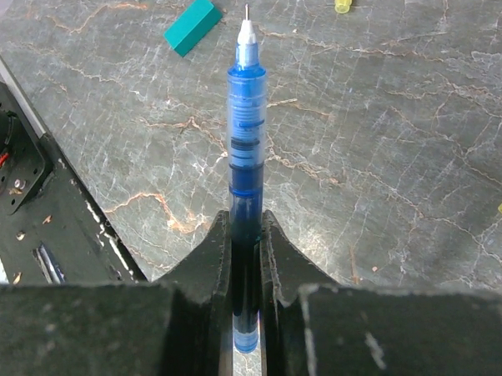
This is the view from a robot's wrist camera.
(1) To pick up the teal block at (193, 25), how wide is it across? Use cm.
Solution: roughly 2.7 cm
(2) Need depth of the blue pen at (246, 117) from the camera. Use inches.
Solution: roughly 3.4 in
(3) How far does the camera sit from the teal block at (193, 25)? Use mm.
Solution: roughly 299 mm
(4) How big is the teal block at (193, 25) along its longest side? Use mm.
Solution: roughly 50 mm
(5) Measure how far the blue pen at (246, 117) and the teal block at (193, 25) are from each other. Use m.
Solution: roughly 0.246 m
